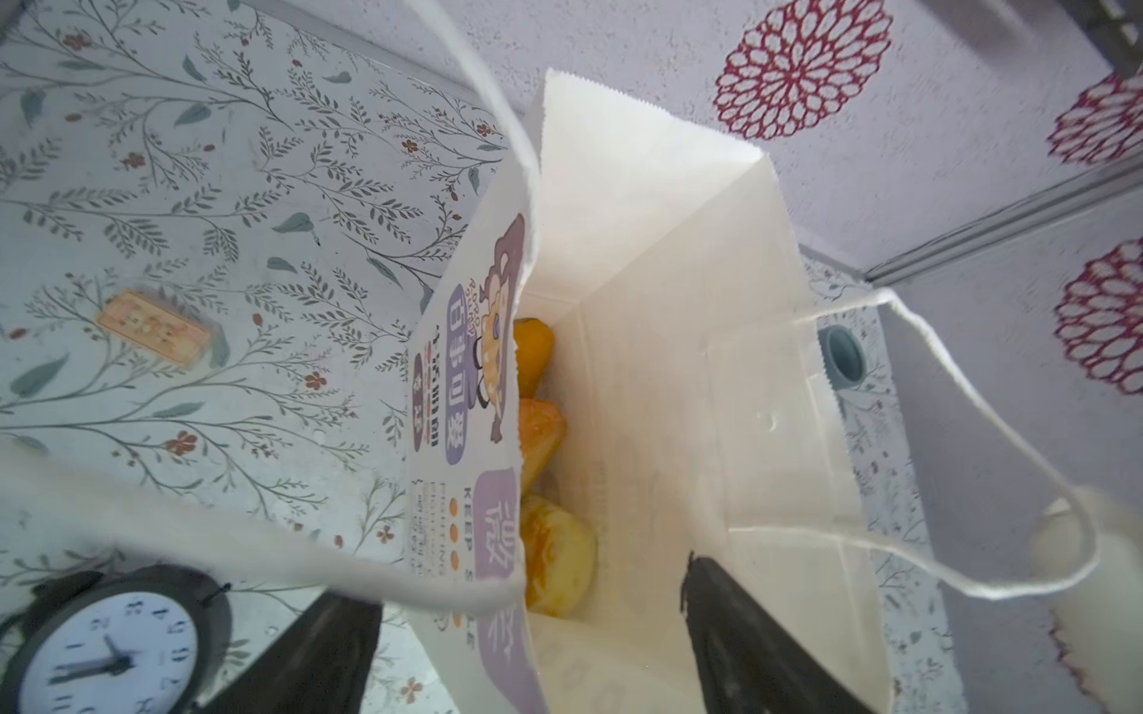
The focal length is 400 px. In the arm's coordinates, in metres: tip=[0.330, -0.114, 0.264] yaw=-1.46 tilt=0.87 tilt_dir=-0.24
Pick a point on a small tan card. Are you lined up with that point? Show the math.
Small tan card: pixel (144, 323)
Where the gripper would land, going straight down: (487, 563)
Offset right in the image ≈ -0.192 m
Offset up in the image ≈ 0.130 m
Image right, in the arm's axes = (cos(yaw), sin(yaw)) = (cos(-1.46), sin(-1.46)) = (0.111, -0.994)
Image up, in the arm's axes = (-sin(yaw), cos(yaw)) = (0.994, 0.111)
Move = offset right × image right + offset up × image up = -0.192 × (0.111, -0.994) + 0.130 × (0.994, 0.111) = (0.108, 0.205) m
Target = tip + move = (0.330, -0.114) + (0.108, 0.205) = (0.438, 0.091) m
Length of the move = √(0.108² + 0.205²) = 0.232 m
Lined up (within 0.02 m)? 0.232 ≥ 0.02, so no
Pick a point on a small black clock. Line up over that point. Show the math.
Small black clock: pixel (125, 641)
Where the gripper would land, going straight down: (487, 563)
Offset right in the image ≈ -0.152 m
Offset up in the image ≈ -0.052 m
Image right, in the arm's axes = (cos(yaw), sin(yaw)) = (cos(-1.46), sin(-1.46)) = (0.111, -0.994)
Image up, in the arm's axes = (-sin(yaw), cos(yaw)) = (0.994, 0.111)
Move = offset right × image right + offset up × image up = -0.152 × (0.111, -0.994) + (-0.052) × (0.994, 0.111) = (-0.069, 0.145) m
Target = tip + move = (0.330, -0.114) + (-0.069, 0.145) = (0.261, 0.031) m
Length of the move = √((-0.069)² + 0.145²) = 0.161 m
Lined up already (within 0.02 m)? 0.161 ≥ 0.02, so no
